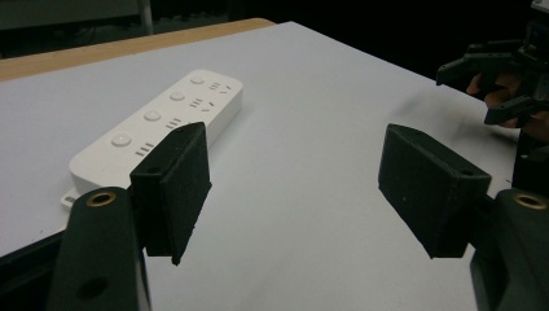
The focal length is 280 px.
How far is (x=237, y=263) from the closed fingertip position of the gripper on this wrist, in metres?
0.13

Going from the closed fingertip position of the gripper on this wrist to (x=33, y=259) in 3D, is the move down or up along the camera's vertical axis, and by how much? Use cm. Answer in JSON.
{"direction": "down", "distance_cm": 2.8}

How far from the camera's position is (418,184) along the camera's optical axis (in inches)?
3.45

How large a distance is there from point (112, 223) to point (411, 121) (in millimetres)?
424

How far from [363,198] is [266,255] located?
117 millimetres

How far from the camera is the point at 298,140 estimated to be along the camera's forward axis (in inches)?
12.98

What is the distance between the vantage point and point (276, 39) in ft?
1.85

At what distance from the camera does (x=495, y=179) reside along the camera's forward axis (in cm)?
33.3

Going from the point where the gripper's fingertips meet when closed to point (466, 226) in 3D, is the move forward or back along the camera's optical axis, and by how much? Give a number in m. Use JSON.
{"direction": "back", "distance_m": 0.030}

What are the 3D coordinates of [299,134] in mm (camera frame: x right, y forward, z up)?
(30, 339, 26)

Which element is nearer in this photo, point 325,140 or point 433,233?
point 433,233

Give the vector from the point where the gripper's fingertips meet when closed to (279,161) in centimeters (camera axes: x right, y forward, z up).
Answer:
(0.0, 18.9, -1.1)

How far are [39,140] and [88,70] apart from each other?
14.1 centimetres

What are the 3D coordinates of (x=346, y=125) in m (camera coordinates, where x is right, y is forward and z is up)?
(0.095, 0.373, 0.041)

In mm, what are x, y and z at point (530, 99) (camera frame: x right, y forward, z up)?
(275, 300, 61)

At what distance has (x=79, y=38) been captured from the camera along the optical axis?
5.821 feet

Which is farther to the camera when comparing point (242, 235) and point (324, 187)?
point (324, 187)

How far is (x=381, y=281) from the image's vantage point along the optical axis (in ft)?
0.70

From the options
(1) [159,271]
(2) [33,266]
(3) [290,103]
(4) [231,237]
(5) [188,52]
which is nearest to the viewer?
(2) [33,266]

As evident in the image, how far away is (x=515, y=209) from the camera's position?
2.50 inches

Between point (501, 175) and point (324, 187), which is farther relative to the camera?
point (501, 175)

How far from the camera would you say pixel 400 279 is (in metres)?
0.22

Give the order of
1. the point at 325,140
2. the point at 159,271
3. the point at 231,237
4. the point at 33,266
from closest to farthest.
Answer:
1. the point at 33,266
2. the point at 159,271
3. the point at 231,237
4. the point at 325,140

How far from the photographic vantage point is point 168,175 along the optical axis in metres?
0.07
